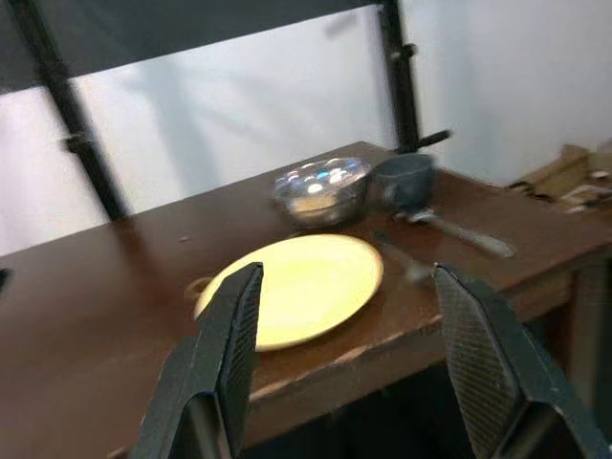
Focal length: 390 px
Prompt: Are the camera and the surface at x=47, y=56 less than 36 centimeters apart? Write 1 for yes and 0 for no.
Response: 0

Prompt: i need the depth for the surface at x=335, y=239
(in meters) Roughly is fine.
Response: 0.49

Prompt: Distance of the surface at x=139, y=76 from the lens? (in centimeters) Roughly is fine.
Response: 90

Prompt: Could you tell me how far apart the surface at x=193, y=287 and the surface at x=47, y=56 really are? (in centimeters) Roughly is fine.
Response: 62

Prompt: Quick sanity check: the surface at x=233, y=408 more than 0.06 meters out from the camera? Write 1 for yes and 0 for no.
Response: 1

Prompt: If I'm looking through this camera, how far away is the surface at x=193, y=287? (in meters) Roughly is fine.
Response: 0.50

